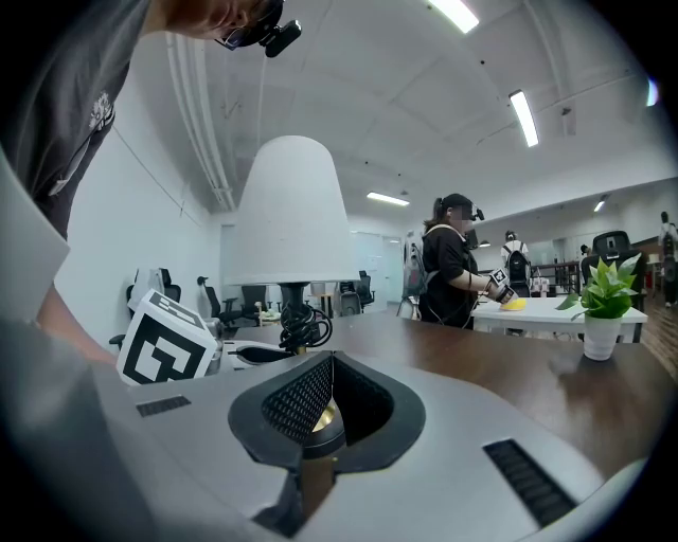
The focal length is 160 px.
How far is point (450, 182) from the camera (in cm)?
385.7
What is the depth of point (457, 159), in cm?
275.2
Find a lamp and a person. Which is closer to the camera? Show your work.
Lamp: at (288, 213), depth: about 12.8 cm
Person: at (450, 266), depth: about 73.4 cm
Compare the depths: 12.8 < 73.4
Closer to the camera: lamp
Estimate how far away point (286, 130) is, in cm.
223.8
